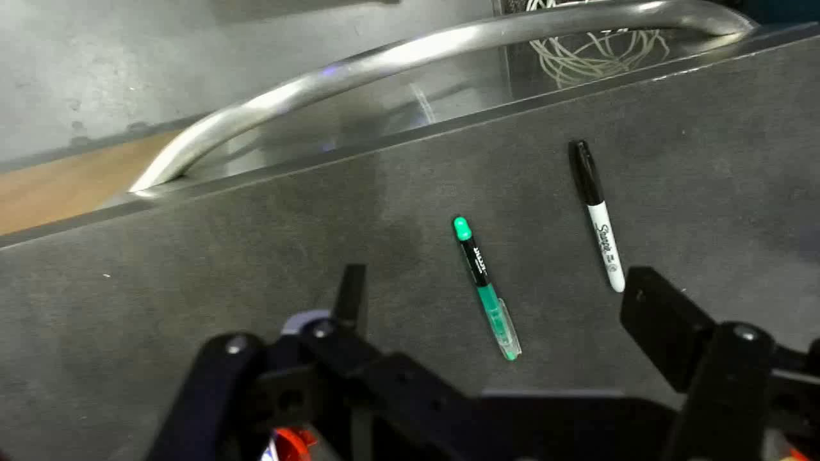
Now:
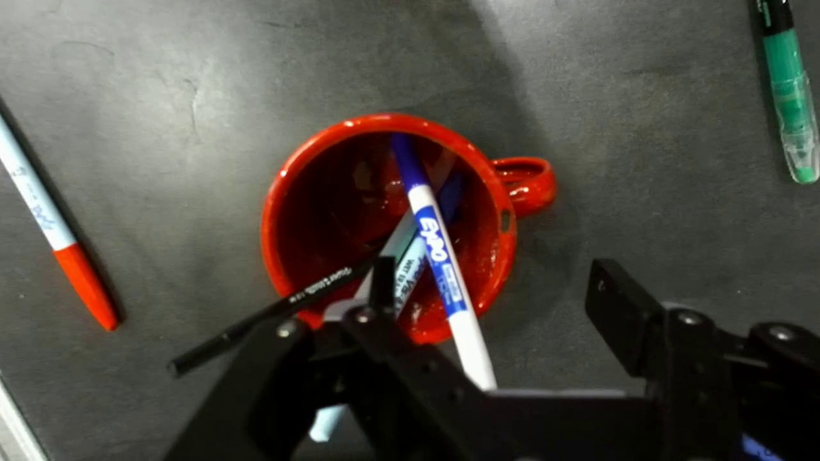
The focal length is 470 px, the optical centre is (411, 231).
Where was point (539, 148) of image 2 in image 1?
hidden
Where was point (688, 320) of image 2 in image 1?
on the gripper
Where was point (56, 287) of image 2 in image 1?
out of view
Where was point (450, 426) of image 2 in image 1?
on the gripper
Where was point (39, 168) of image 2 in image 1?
out of view
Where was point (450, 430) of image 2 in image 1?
on the gripper
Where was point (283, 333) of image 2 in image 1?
on the gripper
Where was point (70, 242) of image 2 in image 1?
out of view
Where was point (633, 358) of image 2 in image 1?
on the gripper
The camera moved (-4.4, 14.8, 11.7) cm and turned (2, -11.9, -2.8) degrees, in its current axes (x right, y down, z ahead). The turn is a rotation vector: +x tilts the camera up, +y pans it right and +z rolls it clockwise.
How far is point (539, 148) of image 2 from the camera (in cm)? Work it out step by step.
Same point in image 1: hidden, so can't triangulate
Depth: about 23.9 cm
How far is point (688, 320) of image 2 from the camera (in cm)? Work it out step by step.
Same point in image 1: it moves with the camera, so can't triangulate
Depth: about 12.0 cm
